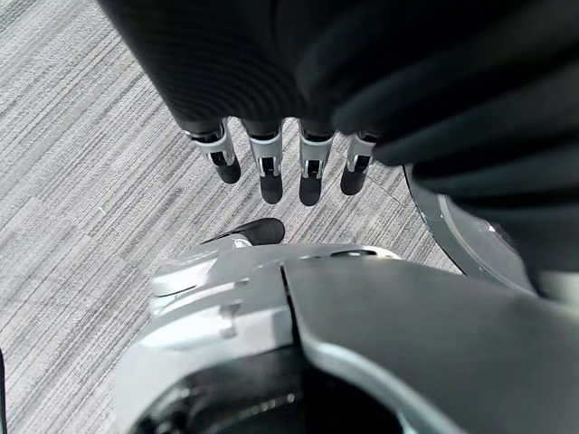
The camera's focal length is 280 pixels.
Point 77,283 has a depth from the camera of 48.0cm.
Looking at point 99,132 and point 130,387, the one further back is point 99,132.
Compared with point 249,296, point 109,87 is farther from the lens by 39.8cm.
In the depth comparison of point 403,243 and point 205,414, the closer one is point 205,414.
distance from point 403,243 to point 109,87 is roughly 63.6cm
